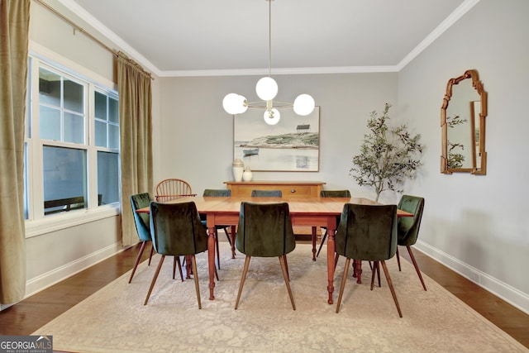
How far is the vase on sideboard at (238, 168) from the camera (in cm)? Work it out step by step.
Endpoints: (237, 158), (237, 181)
Actual size ≈ 37.8 cm
Apparent size = 181 − 158 = 23 px
Focal length ≈ 240 px
Distance from the camera = focal length × actual size ÷ apparent size = 240 × 37.8 ÷ 23 = 394.4 cm
